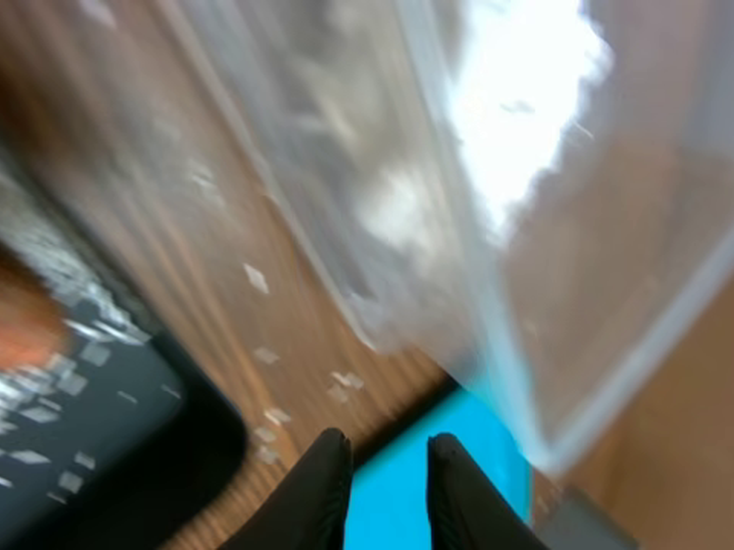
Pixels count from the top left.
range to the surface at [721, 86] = 210 millimeters
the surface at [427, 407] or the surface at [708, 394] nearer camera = the surface at [427, 407]
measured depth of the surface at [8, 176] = 132 millimeters
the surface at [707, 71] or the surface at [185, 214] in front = the surface at [185, 214]
